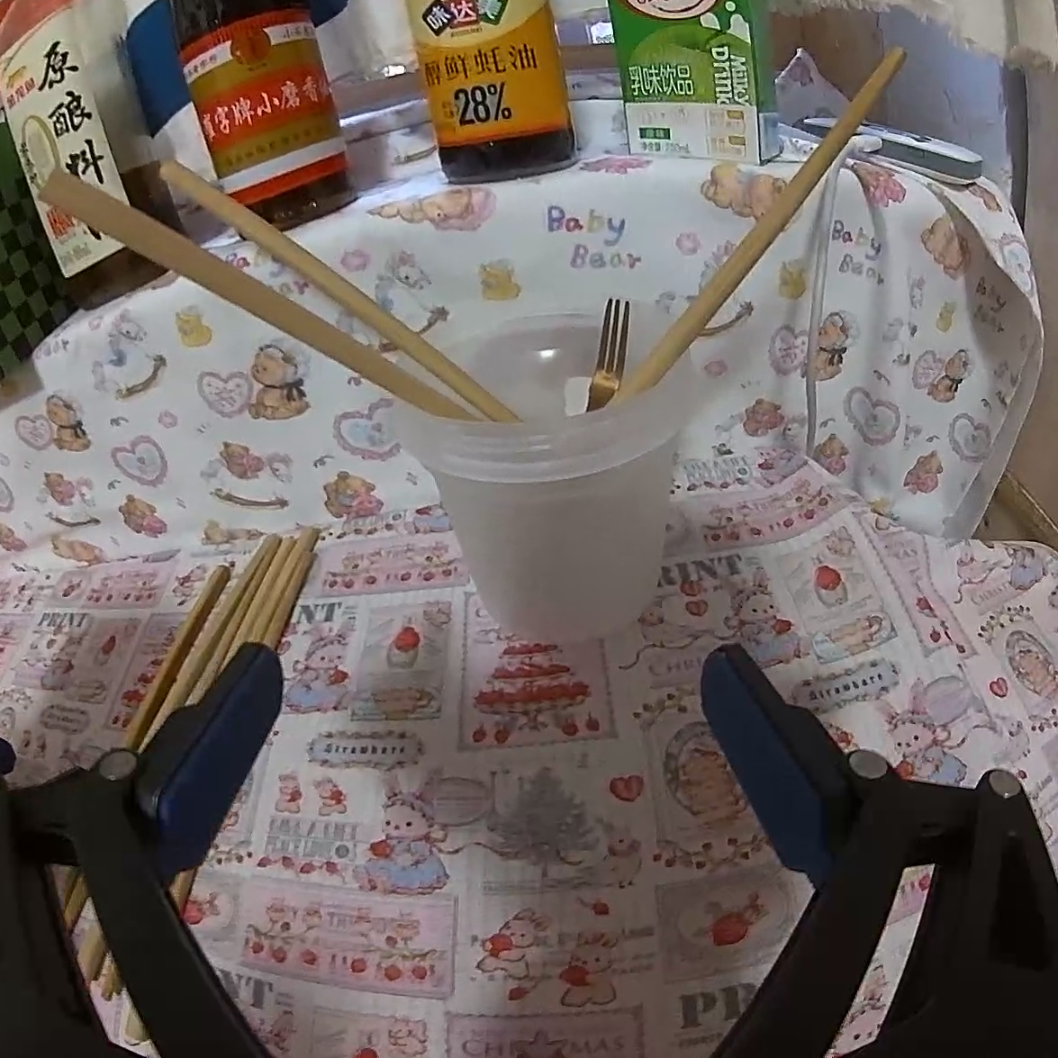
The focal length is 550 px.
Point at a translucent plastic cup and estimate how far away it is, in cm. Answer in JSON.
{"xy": [554, 502], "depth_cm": 14.6}
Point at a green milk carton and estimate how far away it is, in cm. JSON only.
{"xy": [679, 43], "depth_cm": 16.0}
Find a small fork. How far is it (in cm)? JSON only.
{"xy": [619, 311], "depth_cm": 18.7}
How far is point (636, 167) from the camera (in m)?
0.182
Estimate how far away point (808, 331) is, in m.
0.221
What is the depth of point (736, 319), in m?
0.215
